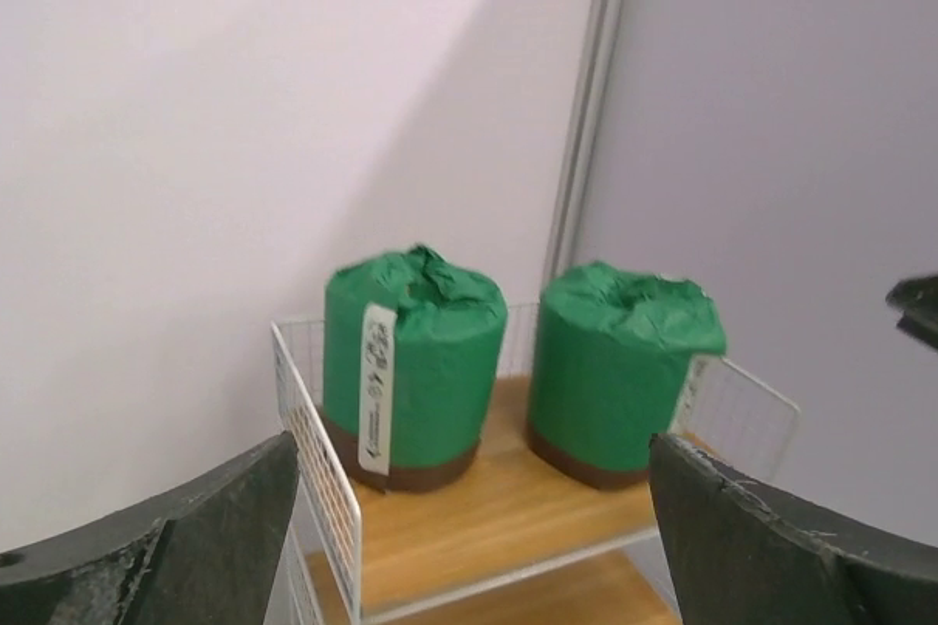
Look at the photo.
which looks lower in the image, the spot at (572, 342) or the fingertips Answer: the fingertips
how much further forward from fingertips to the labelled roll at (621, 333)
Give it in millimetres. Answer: roughly 165 mm
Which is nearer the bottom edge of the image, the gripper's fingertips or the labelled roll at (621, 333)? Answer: the gripper's fingertips
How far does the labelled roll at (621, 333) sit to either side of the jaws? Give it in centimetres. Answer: right 8.8 cm
